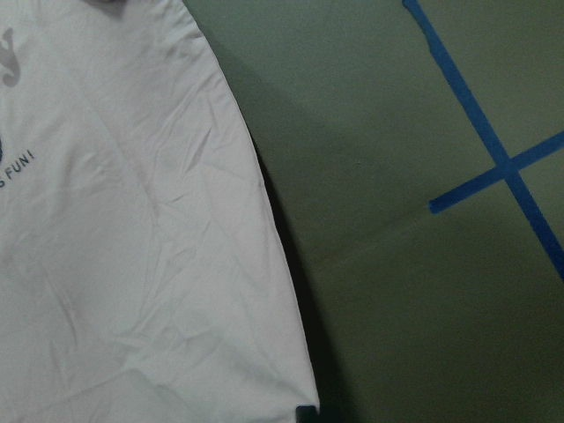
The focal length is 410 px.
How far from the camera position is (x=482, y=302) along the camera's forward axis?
293 mm

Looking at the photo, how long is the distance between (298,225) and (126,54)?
8.16 inches

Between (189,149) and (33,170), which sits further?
(33,170)

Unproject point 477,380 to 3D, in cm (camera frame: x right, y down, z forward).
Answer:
(14.0, 12.3, 29.4)

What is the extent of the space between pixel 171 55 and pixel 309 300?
230 mm

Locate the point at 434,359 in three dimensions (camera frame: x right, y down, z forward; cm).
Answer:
(11.1, 11.0, 30.0)

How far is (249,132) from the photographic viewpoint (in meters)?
0.327

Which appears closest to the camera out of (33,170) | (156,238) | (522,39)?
(522,39)

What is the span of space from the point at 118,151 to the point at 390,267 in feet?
0.800

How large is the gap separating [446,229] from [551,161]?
8.4 centimetres

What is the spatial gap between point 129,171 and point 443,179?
0.829 feet

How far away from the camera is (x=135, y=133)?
13.57 inches

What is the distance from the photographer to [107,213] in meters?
0.351

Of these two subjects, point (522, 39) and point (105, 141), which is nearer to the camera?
point (522, 39)

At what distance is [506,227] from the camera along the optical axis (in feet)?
0.948

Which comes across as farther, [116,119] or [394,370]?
[116,119]

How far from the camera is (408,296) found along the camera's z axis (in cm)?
30.3

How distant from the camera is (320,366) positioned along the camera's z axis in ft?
1.042

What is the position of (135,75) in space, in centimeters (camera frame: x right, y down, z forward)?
(-12.5, -11.4, 34.6)

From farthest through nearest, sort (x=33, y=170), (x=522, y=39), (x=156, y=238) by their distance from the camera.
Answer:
1. (x=33, y=170)
2. (x=156, y=238)
3. (x=522, y=39)

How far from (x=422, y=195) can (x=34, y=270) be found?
0.340 meters

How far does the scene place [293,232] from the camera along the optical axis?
0.320 meters

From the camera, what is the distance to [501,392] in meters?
0.291
